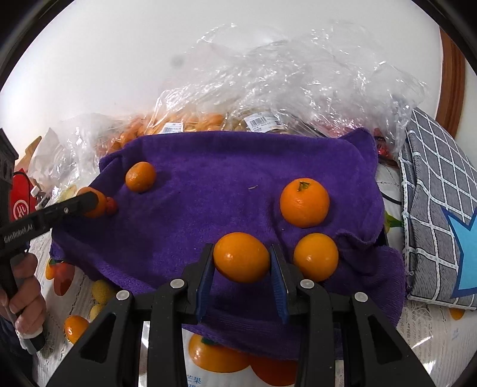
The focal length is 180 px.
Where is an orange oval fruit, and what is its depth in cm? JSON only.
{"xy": [303, 199], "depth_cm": 13.7}
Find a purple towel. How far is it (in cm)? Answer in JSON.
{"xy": [221, 183], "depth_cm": 20.7}
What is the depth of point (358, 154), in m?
0.175
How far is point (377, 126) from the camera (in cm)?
18.2
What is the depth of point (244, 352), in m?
0.086
